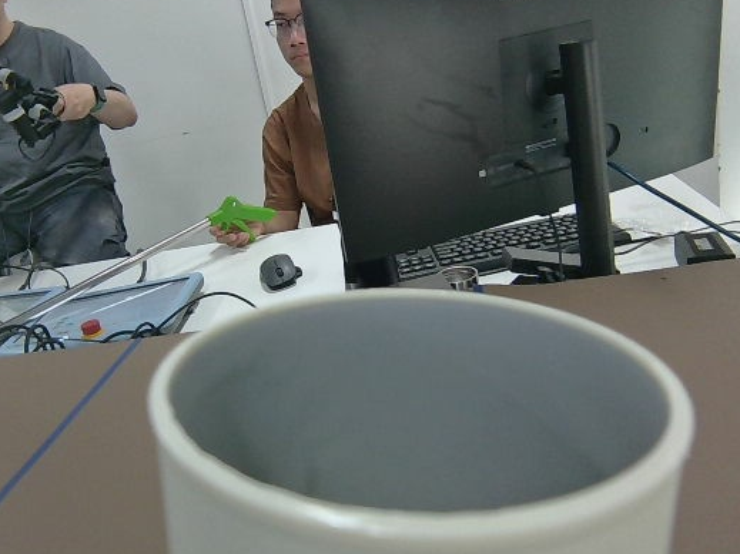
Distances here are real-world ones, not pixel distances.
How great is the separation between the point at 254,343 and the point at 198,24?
257.5cm

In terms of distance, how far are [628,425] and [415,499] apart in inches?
2.05

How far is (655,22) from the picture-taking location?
2.621 feet

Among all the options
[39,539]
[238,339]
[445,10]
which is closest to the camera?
[238,339]

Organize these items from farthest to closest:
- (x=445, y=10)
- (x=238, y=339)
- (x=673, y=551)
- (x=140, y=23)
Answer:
(x=140, y=23) > (x=445, y=10) > (x=673, y=551) > (x=238, y=339)

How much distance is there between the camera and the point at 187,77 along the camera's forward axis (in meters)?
2.513

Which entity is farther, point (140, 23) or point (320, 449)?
point (140, 23)

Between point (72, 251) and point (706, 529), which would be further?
point (72, 251)

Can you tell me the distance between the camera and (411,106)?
72.8cm

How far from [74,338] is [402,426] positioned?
3.198ft

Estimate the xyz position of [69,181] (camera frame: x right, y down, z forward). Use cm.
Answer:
(-83.5, -26.5, 179.2)

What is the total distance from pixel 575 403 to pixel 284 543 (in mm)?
72

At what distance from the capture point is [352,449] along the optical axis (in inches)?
5.79

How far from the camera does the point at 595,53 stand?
69.5 centimetres

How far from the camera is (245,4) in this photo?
2406mm

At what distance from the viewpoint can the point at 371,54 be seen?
2.280 ft

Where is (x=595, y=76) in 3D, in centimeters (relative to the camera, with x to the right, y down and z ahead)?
(23.7, -21.2, 70.0)

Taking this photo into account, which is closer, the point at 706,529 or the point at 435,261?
the point at 706,529

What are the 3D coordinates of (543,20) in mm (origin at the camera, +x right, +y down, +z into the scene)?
(195, -288, 741)

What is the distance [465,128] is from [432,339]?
0.650 meters

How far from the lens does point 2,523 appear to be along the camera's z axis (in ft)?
1.627

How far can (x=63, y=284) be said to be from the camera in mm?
1380

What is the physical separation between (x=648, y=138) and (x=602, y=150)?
16.7 centimetres
